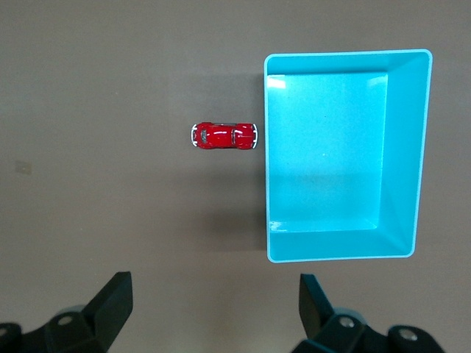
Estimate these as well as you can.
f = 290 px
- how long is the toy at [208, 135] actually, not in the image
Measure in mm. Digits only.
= 115
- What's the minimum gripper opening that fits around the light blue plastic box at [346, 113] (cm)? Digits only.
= 25.2
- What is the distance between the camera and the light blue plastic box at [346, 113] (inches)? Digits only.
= 20.4
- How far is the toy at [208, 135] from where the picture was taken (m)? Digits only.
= 0.479
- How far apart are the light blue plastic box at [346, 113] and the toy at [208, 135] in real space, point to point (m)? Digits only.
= 0.254
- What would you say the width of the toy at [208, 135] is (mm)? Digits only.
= 43
